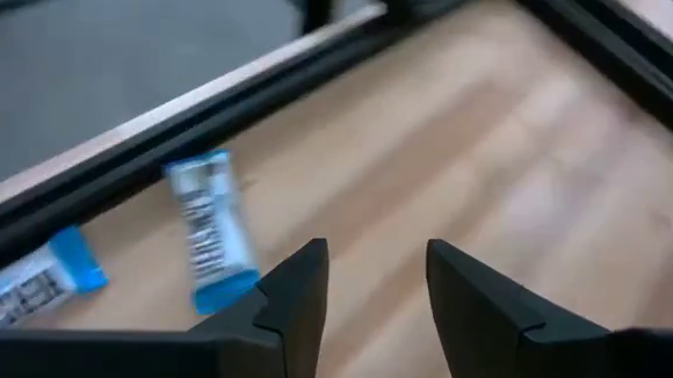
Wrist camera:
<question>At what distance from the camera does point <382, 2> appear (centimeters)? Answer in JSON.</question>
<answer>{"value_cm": 27.8}</answer>
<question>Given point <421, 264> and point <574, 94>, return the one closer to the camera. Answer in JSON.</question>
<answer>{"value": "point <421, 264>"}</answer>
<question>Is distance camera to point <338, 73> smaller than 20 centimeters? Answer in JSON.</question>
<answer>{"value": false}</answer>
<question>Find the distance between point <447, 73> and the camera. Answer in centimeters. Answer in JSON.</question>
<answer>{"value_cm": 29.2}</answer>
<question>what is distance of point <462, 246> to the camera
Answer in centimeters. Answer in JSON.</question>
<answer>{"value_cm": 22.9}</answer>
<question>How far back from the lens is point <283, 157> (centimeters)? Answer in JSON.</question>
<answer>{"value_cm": 23.2}</answer>
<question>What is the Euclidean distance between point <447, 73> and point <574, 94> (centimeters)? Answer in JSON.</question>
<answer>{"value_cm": 11.8}</answer>
